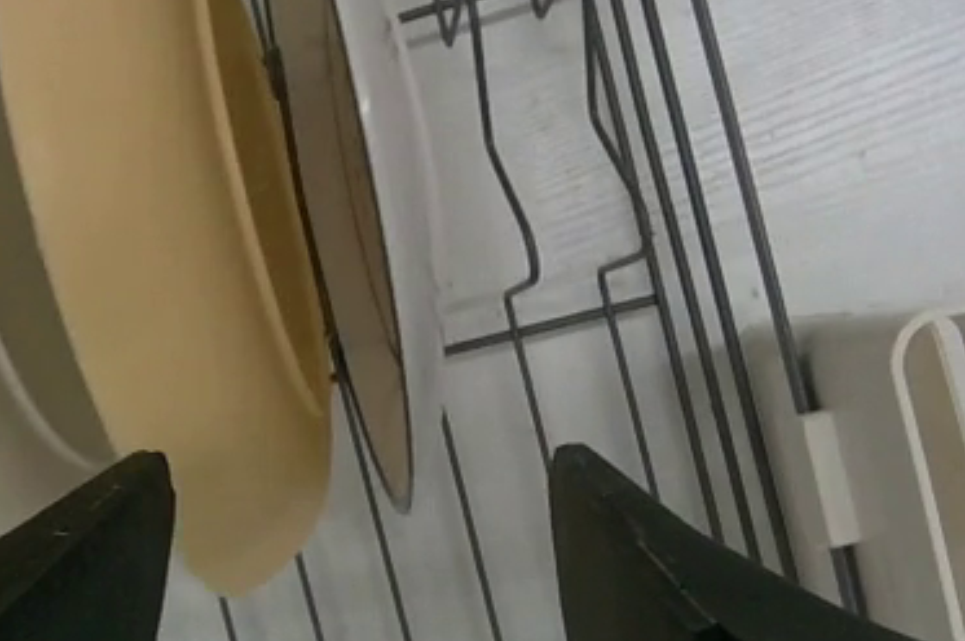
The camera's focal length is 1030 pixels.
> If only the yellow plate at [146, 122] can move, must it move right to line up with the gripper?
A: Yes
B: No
A
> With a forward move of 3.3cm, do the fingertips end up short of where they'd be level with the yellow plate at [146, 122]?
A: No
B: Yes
B
